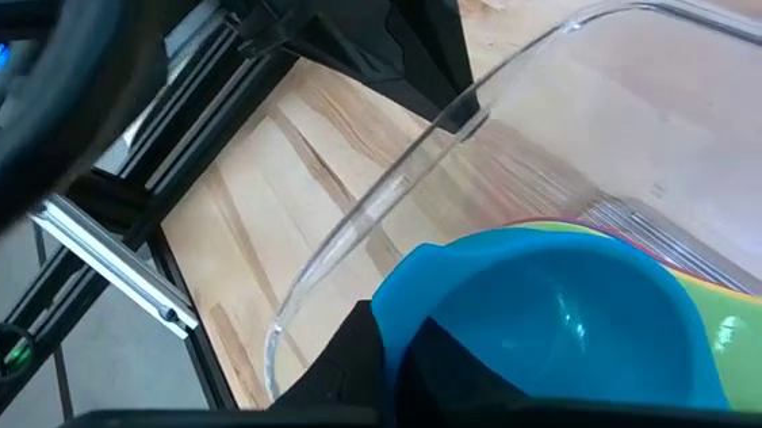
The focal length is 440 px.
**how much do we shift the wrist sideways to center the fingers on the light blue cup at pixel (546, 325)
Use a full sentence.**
The left/right gap between the gripper fingers and the light blue cup at pixel (546, 325) measures 4.2 centimetres to the right.

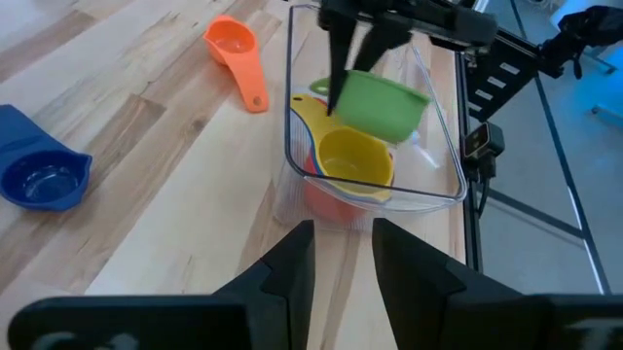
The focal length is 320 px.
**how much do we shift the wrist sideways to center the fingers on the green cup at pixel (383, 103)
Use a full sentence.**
The left/right gap between the gripper fingers and the green cup at pixel (383, 103) measures 4.1 centimetres to the right.

